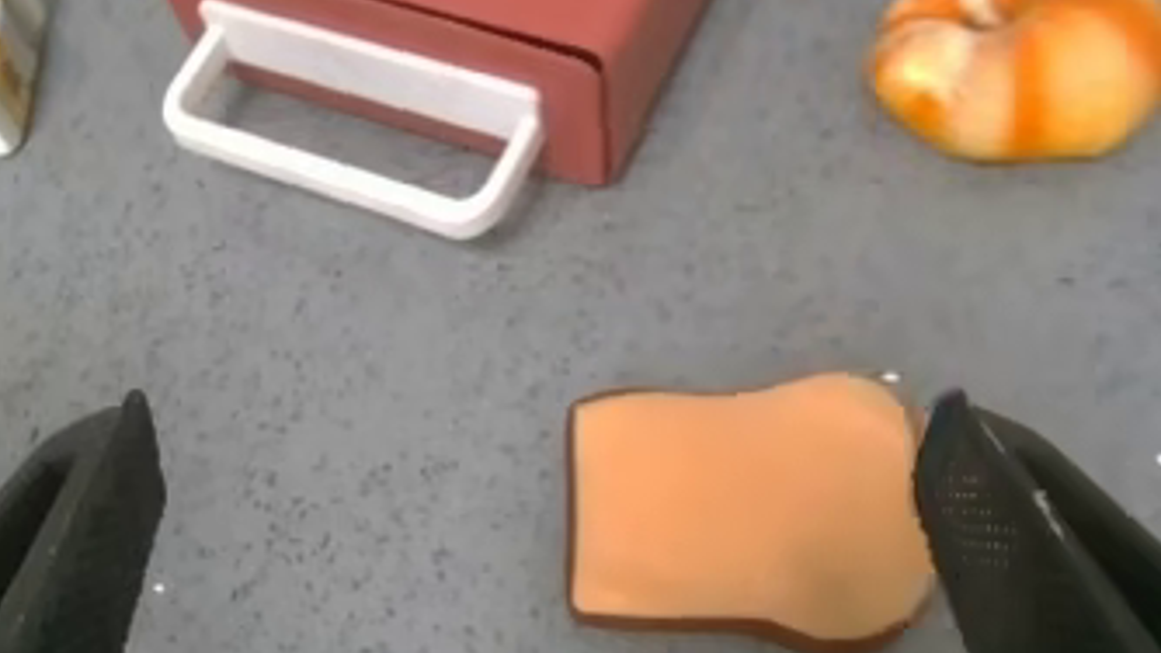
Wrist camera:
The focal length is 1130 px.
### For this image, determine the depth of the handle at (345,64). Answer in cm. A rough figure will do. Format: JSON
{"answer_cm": 44}

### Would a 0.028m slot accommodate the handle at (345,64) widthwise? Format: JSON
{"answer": false}

